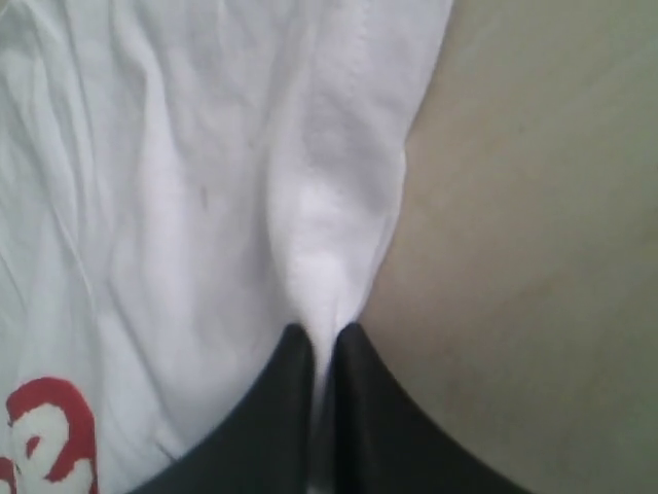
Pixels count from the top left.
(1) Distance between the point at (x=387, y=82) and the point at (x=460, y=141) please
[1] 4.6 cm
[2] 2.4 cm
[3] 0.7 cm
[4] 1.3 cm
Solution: 2
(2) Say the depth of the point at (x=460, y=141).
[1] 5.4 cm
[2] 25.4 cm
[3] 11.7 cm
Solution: 3
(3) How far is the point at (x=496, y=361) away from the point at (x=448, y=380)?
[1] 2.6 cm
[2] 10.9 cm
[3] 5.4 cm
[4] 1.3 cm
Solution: 4
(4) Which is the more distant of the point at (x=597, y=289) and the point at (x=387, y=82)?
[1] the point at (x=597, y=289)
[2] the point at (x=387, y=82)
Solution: 2
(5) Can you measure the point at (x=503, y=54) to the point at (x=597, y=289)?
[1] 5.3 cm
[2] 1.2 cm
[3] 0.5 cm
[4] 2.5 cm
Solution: 1
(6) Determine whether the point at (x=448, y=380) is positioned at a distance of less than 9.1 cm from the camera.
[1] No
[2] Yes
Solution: 1
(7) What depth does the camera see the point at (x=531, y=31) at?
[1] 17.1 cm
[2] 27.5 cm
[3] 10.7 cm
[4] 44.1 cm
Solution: 3
